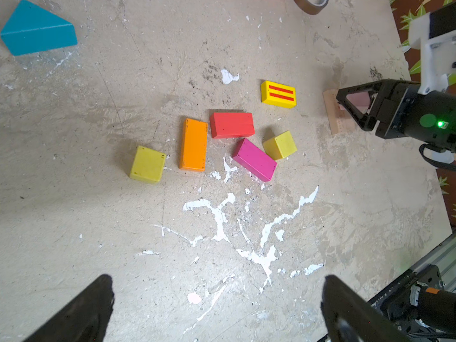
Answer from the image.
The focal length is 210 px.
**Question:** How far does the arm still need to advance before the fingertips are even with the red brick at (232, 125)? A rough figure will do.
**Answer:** Approximately 8 in.

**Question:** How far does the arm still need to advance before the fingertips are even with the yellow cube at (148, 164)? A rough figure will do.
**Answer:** Approximately 5 in.

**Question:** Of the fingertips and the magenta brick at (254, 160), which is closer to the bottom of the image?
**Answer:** The fingertips.

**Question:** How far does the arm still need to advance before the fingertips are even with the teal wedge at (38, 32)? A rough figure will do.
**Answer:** Approximately 7 in.

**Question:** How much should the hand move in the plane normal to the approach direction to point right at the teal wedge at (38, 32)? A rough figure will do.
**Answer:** Left 6 in and up 4 in.

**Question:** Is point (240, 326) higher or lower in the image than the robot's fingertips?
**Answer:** Lower.

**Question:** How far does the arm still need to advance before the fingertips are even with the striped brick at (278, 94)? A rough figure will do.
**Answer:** Approximately 11 in.

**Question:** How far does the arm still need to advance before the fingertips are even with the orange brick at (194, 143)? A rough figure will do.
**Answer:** Approximately 7 in.

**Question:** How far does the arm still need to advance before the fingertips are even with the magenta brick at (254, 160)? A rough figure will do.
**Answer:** Approximately 8 in.

